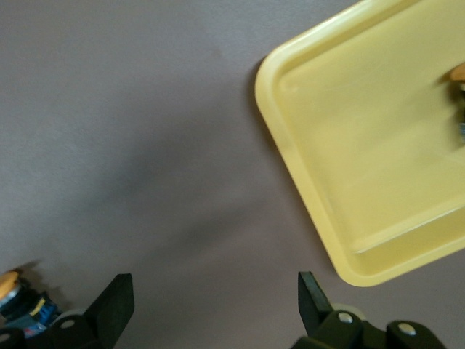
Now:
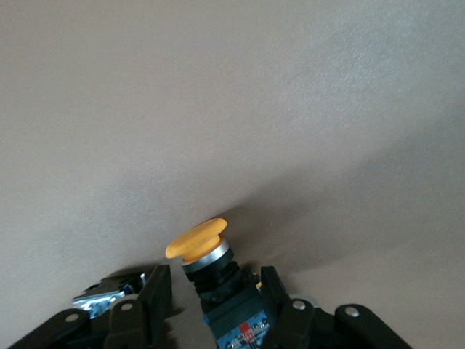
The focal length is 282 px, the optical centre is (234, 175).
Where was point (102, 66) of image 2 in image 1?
out of view
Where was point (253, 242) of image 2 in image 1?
[35, 277]
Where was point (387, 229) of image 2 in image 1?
[107, 267]
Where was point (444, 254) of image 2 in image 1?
[138, 276]
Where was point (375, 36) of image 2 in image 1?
[76, 173]
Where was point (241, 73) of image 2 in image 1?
[1, 191]
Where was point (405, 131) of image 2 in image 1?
[105, 221]
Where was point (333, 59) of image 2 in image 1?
[55, 184]
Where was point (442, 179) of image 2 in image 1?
[129, 243]
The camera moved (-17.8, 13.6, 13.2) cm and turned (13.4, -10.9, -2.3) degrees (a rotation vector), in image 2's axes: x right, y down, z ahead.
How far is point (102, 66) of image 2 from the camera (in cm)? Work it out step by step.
Same point in image 1: out of view, so can't triangulate
Depth by eye ≈ 17.9 cm
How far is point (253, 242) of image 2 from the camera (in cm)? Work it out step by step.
Same point in image 1: (35, 277)
Lens distortion: small
Without the rotation = (35, 277) rotated by (-13.4, 10.9, 2.3) degrees = (85, 335)
Parallax in x = 85 − 253 = -168 px
Pixels from centre = 85 − 234 = -149 px
Depth = (focal length × move right − pixels from centre × move ahead) ÷ parallax = (282 × (-17.8) − (-149) × 13.2) ÷ (-168) = (-5019.6 − (-1966.8)) ÷ (-168) = -3052.8 ÷ (-168) = 18.2 cm
